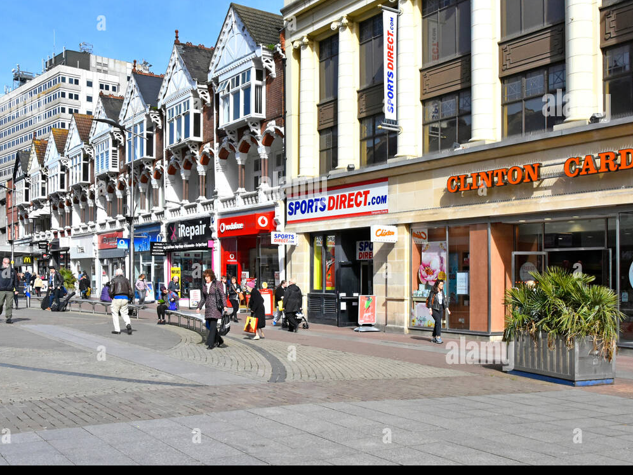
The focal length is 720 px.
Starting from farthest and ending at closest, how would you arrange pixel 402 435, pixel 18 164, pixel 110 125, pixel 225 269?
pixel 18 164, pixel 110 125, pixel 225 269, pixel 402 435

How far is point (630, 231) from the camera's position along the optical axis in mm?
16398

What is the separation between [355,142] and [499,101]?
6.66 m

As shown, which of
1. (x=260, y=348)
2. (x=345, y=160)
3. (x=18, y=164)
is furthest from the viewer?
(x=18, y=164)

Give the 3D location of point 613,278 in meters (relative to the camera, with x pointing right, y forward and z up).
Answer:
(6.75, 16.73, -0.93)

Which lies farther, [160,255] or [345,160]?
[160,255]

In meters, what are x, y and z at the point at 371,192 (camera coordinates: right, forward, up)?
(1.85, 24.36, 1.51)

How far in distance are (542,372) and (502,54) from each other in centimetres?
1051

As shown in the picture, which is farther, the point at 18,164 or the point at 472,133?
the point at 18,164

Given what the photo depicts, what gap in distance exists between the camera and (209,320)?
16.6 m

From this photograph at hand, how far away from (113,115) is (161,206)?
12.2 metres

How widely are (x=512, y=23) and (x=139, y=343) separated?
42.8 ft

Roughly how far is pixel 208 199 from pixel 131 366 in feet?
78.4

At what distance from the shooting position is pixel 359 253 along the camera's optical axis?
1028 inches

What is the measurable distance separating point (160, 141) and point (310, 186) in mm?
17381

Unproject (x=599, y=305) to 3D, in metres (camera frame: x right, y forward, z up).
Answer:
(4.56, 11.88, -1.09)

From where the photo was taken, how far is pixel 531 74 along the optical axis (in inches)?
760

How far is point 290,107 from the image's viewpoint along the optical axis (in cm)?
2907

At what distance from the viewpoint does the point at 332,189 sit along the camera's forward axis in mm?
26465

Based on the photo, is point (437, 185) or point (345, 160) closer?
point (437, 185)

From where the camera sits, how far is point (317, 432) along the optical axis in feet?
25.6

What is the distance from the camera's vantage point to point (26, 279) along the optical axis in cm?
4399

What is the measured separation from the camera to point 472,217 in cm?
2029
